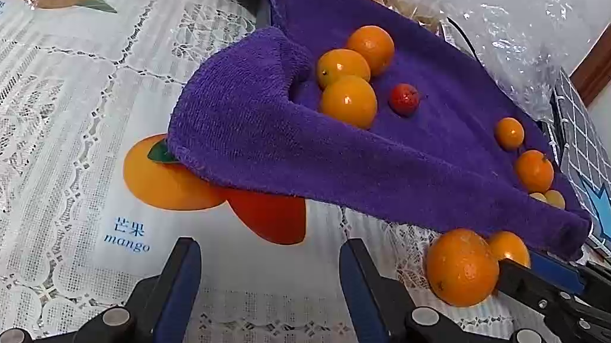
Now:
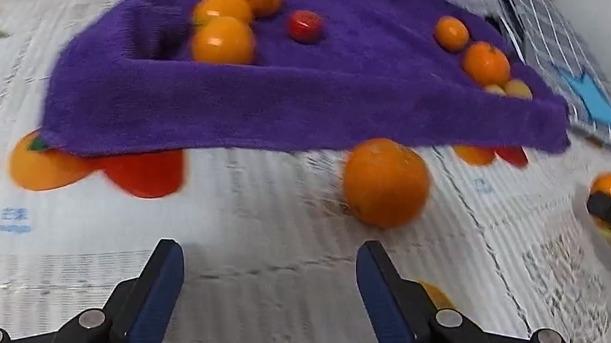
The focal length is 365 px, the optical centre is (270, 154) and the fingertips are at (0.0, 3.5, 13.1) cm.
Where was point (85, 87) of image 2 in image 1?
[227, 112]
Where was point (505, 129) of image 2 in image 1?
[541, 234]
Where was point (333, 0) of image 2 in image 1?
[417, 72]
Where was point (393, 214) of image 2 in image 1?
[467, 297]
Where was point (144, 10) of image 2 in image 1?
[285, 45]
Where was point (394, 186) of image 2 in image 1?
[475, 273]
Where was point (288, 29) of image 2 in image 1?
[389, 97]
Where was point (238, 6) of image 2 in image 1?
[363, 67]
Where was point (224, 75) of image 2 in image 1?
[365, 142]
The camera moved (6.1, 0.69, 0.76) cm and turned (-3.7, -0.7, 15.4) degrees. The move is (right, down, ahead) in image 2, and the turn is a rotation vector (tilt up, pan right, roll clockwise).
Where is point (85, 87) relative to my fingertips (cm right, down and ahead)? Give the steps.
Match in image 1: (227, 112)
Lens distortion: too large to triangulate
Estimated depth ≈ 14.1 cm
Right of the camera ≈ -8.0 cm
Down from the camera ≈ -2.9 cm
Offset = (right, down, depth) - fingertips = (-8.0, -2.9, 14.1) - (0.0, 3.5, 13.1) = (-8.0, -6.4, 1.0) cm
Between the fingers? no
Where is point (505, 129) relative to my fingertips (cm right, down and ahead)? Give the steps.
Match in image 1: (541, 234)
Lens distortion: too large to triangulate
Estimated depth ≈ 22.0 cm
Right of the camera ≈ 16.7 cm
Down from the camera ≈ -1.7 cm
Offset = (right, down, depth) - fingertips = (16.7, -1.7, 22.0) - (0.0, 3.5, 13.1) = (16.7, -5.2, 8.9) cm
Between the fingers? no
